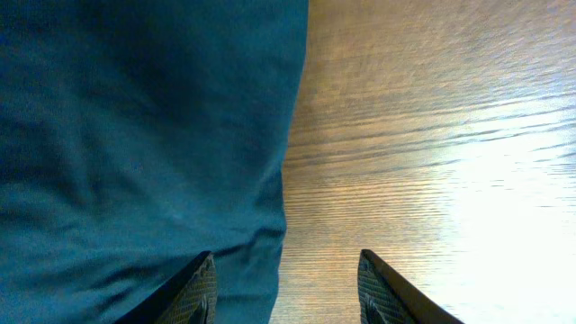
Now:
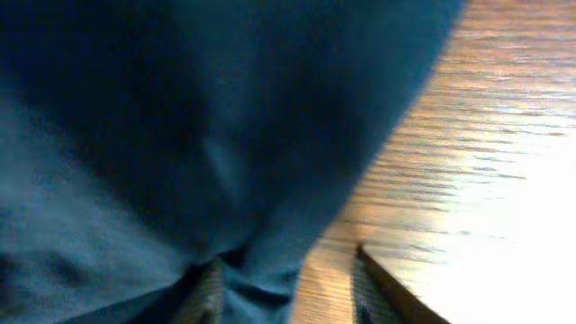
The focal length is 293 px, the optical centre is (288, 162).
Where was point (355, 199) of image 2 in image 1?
[290, 131]
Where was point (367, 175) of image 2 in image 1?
[293, 115]
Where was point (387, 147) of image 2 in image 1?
[299, 96]
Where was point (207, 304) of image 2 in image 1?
on the gripper
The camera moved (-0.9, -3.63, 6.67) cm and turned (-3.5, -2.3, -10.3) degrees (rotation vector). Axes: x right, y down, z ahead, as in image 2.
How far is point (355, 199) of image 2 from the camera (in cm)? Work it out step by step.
Same point in image 1: (290, 131)
Lens distortion: small
Without the rotation = (290, 131) rotated by (3.5, 2.3, 10.3) degrees = (309, 115)
Shift in y = 115 - 199 = -84 px
Pixels from centre = 115 - 162 = -47 px
Depth = (focal length · move down - pixels from centre · move ahead) / shift = (293 · (-3.63) - (-47) · 6.67) / (-84) = (-1063.59 - (-313.49)) / (-84) = -750.1 / (-84) = 8.9 cm
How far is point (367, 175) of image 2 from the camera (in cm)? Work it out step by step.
Same point in image 1: (293, 115)
Lens distortion: small
Without the rotation = (293, 115) rotated by (3.5, 2.3, 10.3) degrees = (315, 99)
Shift in y = 99 - 175 = -76 px
Pixels from centre = 99 - 162 = -63 px
Depth = (focal length · move down - pixels from centre · move ahead) / shift = (293 · (-3.63) - (-63) · 6.67) / (-76) = (-1063.59 - (-420.21)) / (-76) = -643.38 / (-76) = 8.5 cm
